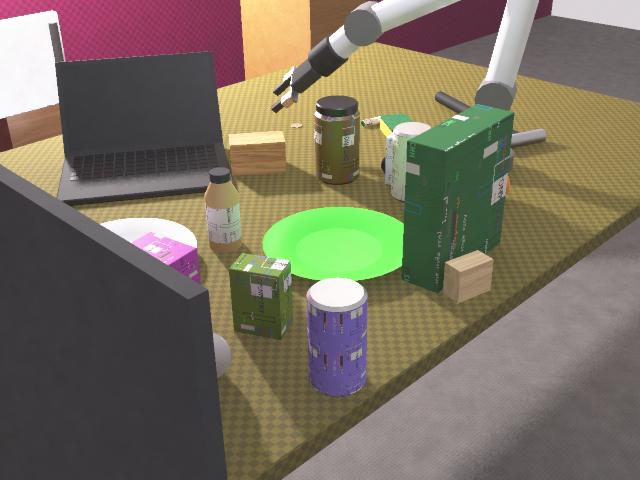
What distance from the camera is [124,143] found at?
1.490 metres

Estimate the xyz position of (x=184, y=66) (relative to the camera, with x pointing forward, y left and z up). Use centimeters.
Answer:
(152.2, 26.6, 34.1)

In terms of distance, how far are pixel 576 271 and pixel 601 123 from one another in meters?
1.073

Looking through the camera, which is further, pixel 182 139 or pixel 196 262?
pixel 182 139

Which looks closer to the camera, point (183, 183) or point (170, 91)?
point (183, 183)

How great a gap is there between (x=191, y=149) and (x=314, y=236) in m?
0.417

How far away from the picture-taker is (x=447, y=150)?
0.956 metres

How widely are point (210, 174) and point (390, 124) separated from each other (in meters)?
0.534

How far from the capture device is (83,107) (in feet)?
4.866

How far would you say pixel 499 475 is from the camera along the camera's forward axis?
1.803 meters

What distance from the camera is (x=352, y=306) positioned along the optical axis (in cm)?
81.5

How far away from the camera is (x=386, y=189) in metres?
1.348

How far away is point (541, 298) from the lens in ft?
8.043

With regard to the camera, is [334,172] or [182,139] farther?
[182,139]

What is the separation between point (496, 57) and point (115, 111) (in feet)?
2.356

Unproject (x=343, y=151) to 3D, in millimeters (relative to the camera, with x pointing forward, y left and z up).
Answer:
(1331, -40, 152)

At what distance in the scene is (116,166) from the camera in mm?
1422
